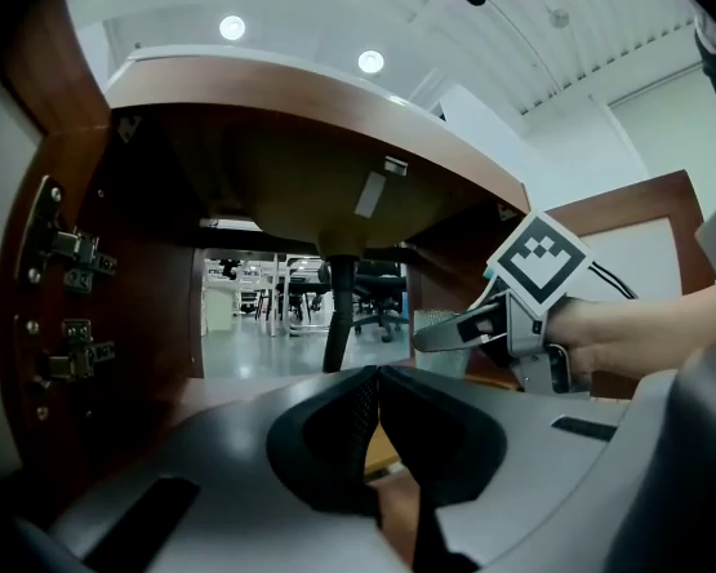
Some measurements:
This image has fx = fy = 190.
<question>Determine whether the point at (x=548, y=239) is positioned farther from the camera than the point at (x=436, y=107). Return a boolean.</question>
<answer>False</answer>
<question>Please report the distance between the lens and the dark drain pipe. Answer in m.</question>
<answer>Around 0.3 m</answer>
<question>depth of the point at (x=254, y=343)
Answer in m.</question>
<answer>Around 1.2 m</answer>
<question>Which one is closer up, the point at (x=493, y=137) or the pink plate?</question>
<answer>Not in view</answer>
